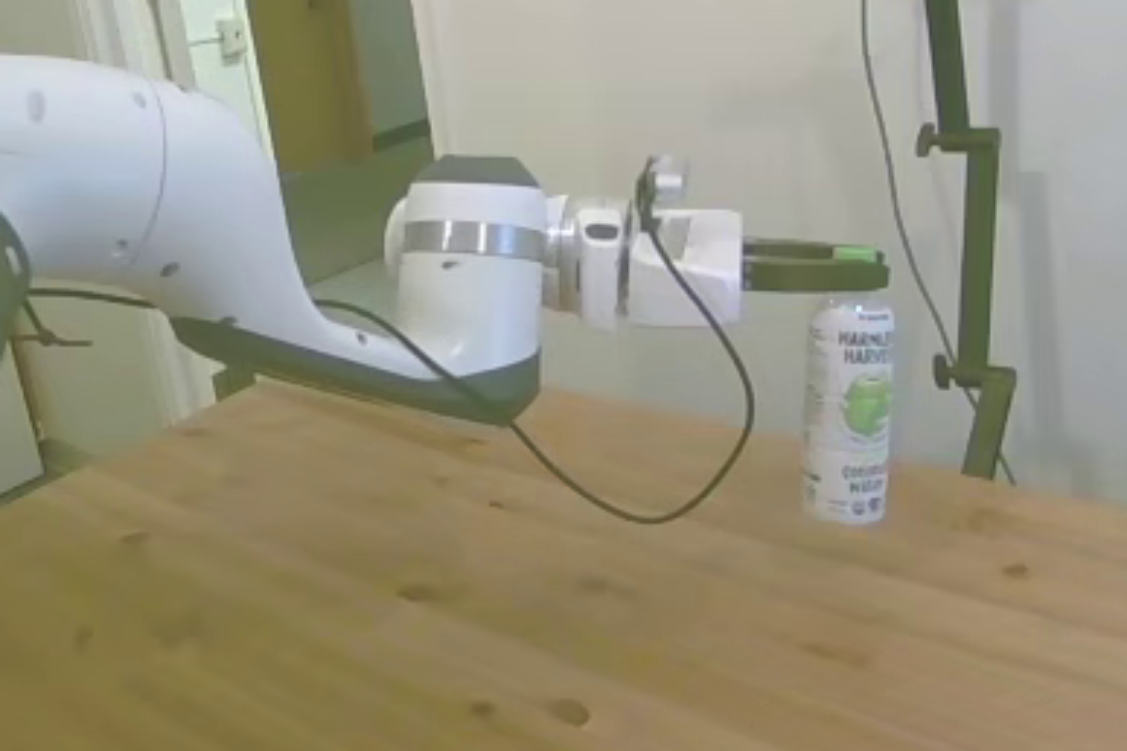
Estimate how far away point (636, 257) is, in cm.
74.1
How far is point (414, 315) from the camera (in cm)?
72.6
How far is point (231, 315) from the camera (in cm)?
61.5
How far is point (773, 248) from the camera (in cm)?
82.2
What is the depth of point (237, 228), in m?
0.61
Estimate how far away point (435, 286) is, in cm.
72.0
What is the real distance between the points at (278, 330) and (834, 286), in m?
0.38
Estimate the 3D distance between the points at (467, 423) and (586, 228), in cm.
15.9
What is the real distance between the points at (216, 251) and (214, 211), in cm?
2.2
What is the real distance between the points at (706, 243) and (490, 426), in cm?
20.2
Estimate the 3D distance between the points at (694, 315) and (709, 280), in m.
0.03
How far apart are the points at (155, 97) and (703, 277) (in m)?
0.35
